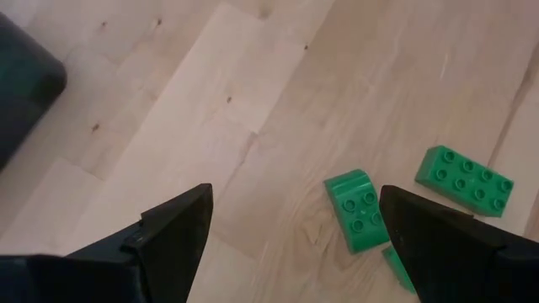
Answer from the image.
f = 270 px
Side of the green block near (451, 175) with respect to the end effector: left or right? right
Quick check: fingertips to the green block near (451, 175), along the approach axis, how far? roughly 10.1 centimeters
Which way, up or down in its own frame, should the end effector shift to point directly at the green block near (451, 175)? down
